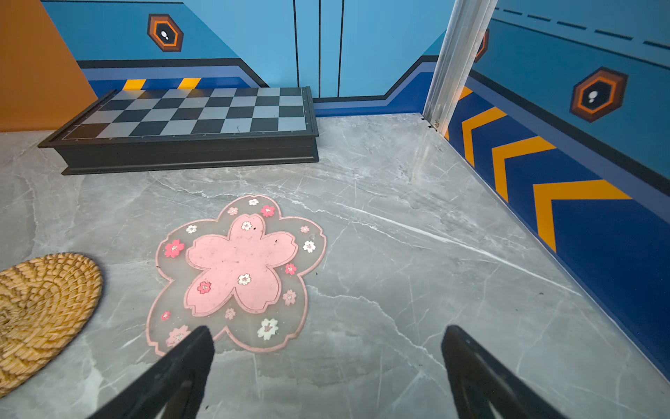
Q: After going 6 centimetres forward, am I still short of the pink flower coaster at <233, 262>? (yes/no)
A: Yes
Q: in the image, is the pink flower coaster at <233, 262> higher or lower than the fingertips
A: Higher
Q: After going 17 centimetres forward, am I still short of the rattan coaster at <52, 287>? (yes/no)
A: No
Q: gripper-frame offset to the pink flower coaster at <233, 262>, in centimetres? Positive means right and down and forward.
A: -8.6, 5.1, 10.5
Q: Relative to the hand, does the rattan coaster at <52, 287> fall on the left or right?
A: left
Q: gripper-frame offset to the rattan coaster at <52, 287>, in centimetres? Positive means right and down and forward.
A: -22.1, 5.1, 7.6
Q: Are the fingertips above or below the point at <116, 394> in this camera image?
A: Above
